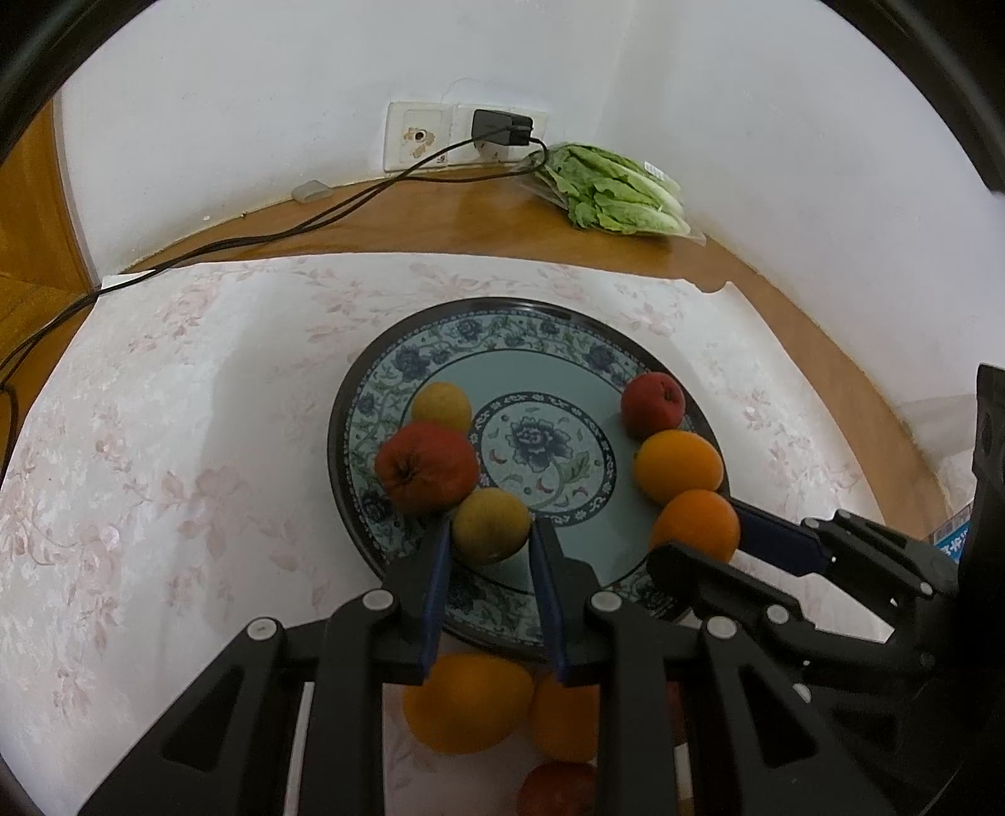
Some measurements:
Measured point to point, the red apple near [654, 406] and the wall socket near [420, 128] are forty centimetres apart.
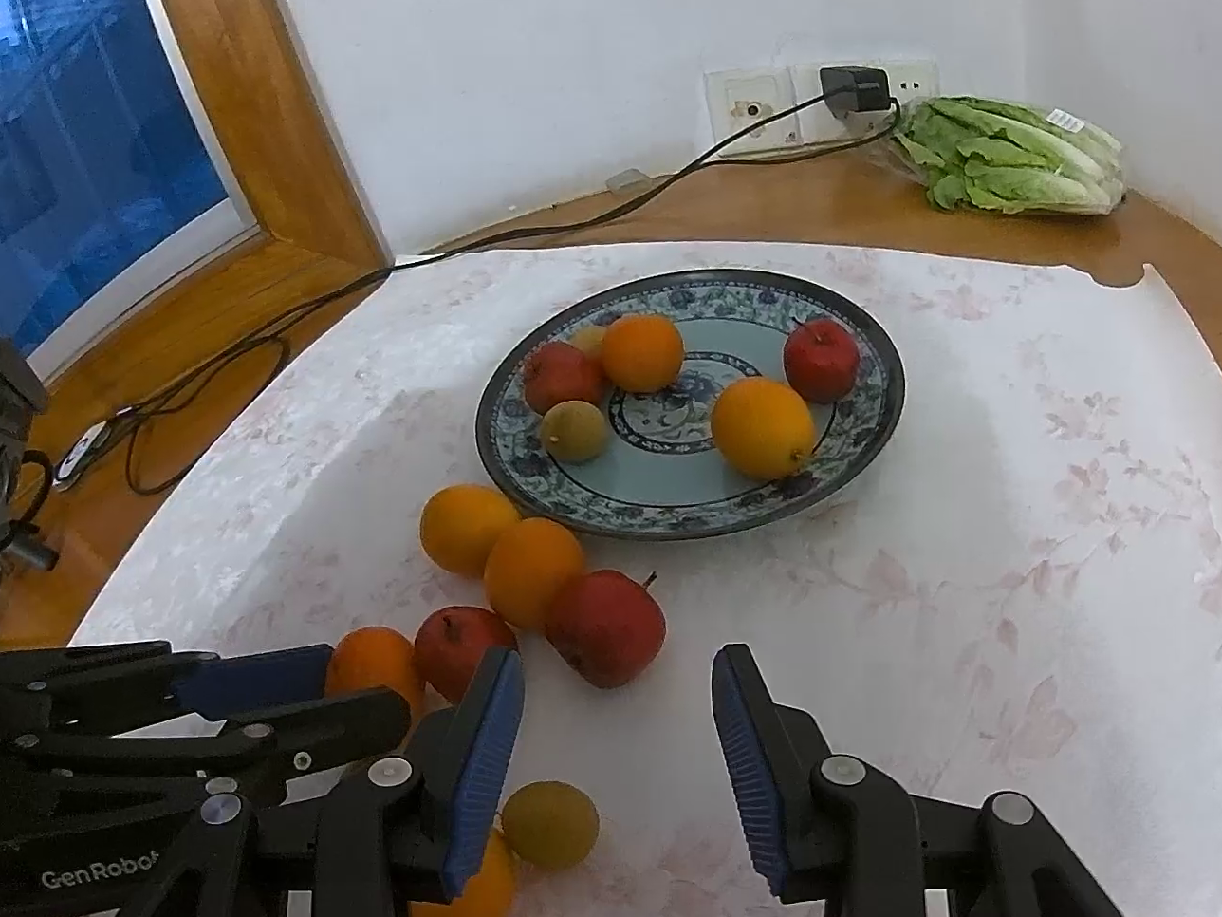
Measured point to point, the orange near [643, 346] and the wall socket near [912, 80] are fifty-two centimetres apart.
